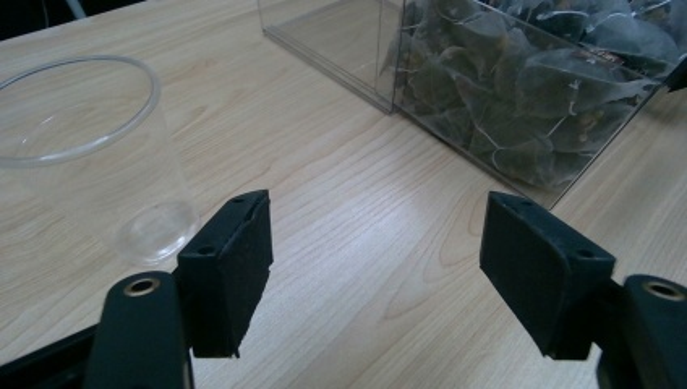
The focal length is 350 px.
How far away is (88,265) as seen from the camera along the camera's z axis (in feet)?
0.653

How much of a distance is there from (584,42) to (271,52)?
10.26 inches

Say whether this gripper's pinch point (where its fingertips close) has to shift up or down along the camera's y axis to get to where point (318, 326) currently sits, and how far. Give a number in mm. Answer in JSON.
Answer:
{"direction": "down", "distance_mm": 60}

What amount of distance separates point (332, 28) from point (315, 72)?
52 mm

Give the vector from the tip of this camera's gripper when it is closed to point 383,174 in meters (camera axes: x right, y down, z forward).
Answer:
(0.018, -0.022, 0.131)

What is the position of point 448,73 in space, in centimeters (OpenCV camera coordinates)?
(6.8, -7.9, 22.8)

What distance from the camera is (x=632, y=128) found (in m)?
0.277

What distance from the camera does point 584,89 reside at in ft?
0.553

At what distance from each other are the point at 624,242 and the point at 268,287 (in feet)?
0.700

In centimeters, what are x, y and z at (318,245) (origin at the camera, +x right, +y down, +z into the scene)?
(-1.5, 3.0, 20.9)

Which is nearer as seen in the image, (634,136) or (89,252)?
(89,252)

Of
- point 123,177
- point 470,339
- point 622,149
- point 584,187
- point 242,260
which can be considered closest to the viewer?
point 242,260

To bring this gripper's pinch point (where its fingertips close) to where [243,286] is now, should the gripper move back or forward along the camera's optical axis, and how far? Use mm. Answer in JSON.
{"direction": "back", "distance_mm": 34}

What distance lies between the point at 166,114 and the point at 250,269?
24.8cm

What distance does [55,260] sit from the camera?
201mm

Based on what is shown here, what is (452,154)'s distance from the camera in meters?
0.257

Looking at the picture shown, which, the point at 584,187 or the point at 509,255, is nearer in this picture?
the point at 509,255

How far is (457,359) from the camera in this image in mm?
169

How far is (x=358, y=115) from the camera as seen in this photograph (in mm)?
285

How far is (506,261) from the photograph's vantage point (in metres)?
0.089

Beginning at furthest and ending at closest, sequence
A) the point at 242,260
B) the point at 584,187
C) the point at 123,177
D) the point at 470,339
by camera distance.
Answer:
the point at 584,187
the point at 470,339
the point at 123,177
the point at 242,260

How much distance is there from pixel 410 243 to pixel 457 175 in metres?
0.067

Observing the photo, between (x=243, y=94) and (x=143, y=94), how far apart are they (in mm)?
143

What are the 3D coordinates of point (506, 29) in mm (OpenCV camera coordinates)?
(86, -87, 184)

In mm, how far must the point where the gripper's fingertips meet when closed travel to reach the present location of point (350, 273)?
92

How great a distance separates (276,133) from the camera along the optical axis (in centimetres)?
27.0
